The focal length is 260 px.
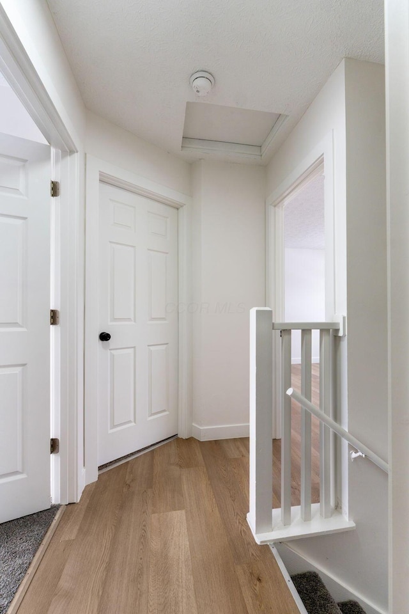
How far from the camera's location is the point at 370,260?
134 cm

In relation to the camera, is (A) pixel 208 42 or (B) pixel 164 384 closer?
(A) pixel 208 42

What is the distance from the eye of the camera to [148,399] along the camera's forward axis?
206 cm

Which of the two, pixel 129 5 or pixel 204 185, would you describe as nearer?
pixel 129 5

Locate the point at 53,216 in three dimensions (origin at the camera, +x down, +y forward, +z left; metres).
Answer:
(-0.50, 1.45, 0.84)

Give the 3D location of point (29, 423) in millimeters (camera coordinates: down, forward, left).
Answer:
(612, 1373, 921)

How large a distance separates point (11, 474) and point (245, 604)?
1211 millimetres

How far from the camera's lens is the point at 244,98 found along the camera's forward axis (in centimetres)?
161

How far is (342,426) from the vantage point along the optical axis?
4.36 ft

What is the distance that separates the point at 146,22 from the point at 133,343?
1.76 m

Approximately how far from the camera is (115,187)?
1863 mm

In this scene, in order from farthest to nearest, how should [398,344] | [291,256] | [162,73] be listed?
[291,256], [162,73], [398,344]

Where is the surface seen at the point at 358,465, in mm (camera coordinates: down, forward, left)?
(783, 1294, -764)

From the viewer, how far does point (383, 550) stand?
1287 mm

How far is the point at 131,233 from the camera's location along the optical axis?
196cm

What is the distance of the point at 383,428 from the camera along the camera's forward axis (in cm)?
132

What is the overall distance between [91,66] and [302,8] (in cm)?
106

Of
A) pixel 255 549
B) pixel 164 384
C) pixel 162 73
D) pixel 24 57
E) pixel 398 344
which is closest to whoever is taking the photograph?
pixel 398 344

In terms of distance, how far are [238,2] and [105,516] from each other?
248 centimetres

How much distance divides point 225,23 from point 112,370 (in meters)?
2.00

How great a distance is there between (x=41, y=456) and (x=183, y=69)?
221 centimetres

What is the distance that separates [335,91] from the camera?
1.41m

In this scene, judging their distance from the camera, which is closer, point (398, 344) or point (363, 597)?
point (398, 344)
